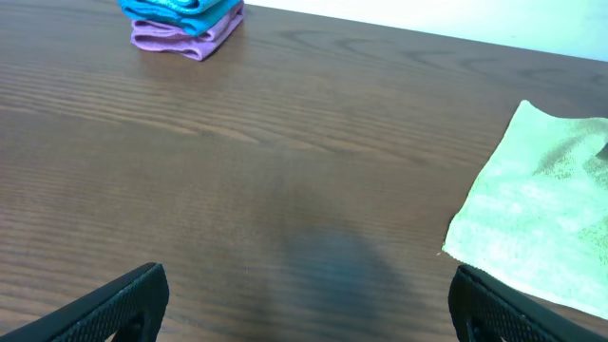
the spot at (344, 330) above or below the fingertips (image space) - below
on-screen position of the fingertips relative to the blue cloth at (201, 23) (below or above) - below
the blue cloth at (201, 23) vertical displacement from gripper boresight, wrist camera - 2.8 inches up
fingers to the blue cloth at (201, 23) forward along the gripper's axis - 13.8 inches
